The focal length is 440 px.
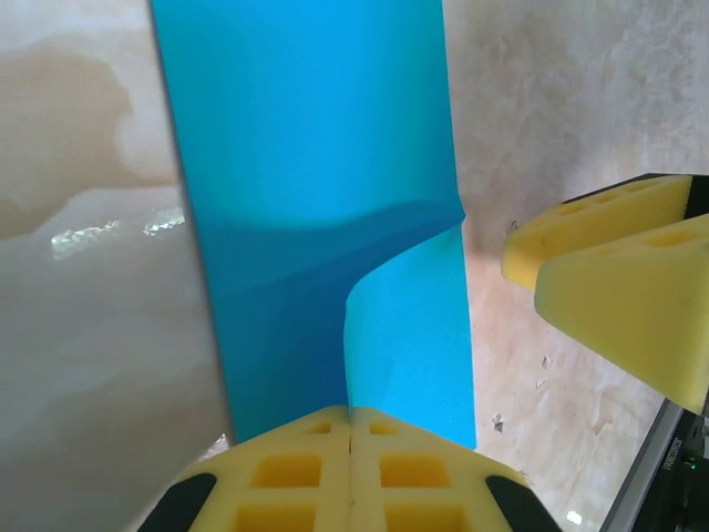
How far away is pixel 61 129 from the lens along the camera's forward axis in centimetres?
7.4

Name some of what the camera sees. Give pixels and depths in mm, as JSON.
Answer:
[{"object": "paper", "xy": [310, 166], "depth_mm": 109}]

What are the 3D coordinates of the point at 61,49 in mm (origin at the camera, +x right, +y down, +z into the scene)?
(-49, -38, 74)

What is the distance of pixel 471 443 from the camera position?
165mm

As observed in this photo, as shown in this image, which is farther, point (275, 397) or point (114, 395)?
point (275, 397)

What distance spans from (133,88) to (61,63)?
12mm

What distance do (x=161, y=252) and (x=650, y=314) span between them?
101 mm

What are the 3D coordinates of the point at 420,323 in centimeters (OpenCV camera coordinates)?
(2.3, 1.7, 14.0)

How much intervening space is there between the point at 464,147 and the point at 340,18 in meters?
0.064

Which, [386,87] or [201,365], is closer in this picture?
[201,365]

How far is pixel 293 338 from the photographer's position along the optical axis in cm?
10.8

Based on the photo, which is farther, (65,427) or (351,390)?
(351,390)

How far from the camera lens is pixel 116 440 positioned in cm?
8.3

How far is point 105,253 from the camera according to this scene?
3.15 inches

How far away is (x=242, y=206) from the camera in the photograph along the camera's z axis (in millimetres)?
97

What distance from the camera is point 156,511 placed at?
0.181 ft

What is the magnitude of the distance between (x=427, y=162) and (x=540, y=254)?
46 millimetres

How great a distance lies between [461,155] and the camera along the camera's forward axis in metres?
0.152
